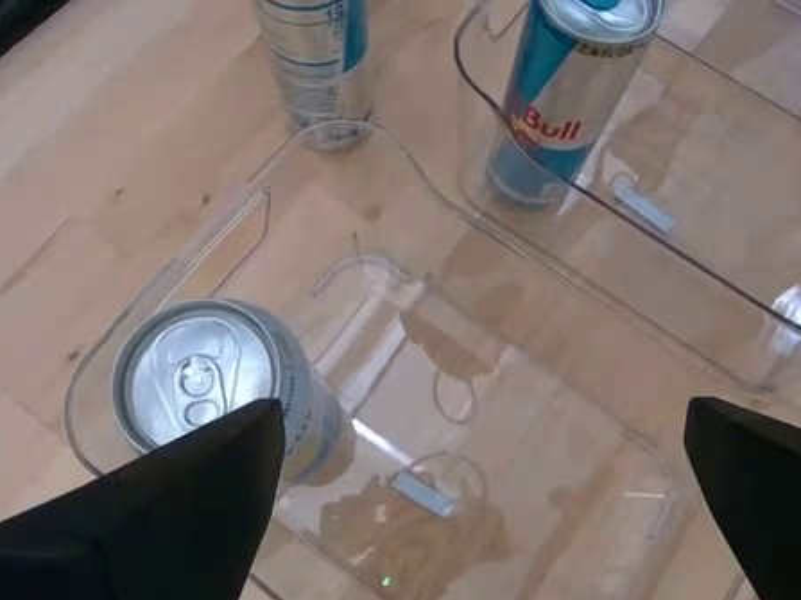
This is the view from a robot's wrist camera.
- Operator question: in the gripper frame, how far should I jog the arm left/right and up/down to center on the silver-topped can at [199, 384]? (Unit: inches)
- left by 3.4 inches, down by 1.1 inches
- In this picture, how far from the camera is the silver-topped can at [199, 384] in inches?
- 7.5 inches
